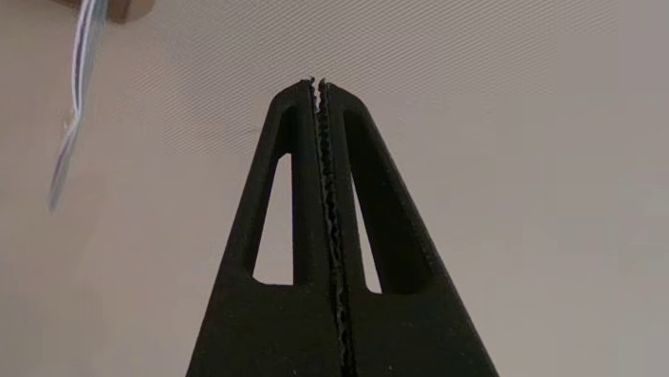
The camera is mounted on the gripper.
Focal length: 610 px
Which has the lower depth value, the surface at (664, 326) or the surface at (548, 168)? the surface at (548, 168)
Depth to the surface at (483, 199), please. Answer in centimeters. It's roughly 23.9 cm from the lens.
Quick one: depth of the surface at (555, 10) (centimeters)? Roughly 18.4 cm.
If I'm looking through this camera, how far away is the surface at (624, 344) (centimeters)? Looks like 28.5 cm.
